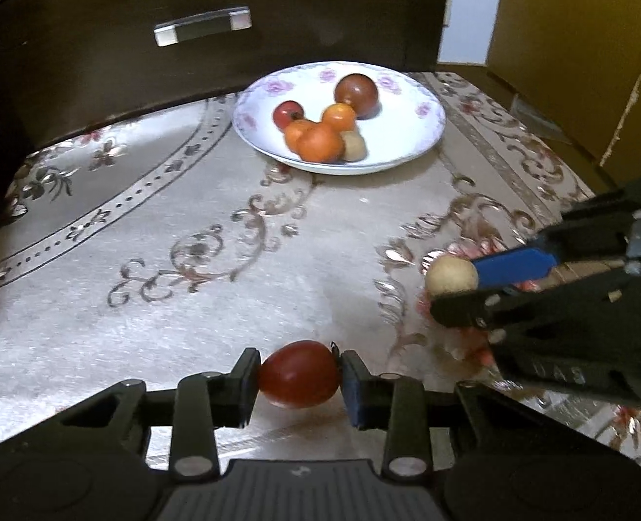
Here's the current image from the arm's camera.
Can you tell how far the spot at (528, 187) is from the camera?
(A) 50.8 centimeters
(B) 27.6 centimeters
(B) 27.6 centimeters
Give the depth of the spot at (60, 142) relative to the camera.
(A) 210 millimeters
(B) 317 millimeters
(B) 317 millimeters
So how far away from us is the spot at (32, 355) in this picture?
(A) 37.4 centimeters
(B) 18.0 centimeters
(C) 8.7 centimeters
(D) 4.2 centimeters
(B) 18.0 centimeters
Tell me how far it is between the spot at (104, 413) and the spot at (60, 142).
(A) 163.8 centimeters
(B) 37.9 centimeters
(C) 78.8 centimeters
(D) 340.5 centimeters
(B) 37.9 centimeters
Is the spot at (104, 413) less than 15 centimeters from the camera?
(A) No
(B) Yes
(B) Yes
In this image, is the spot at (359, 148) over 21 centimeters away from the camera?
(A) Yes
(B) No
(A) Yes
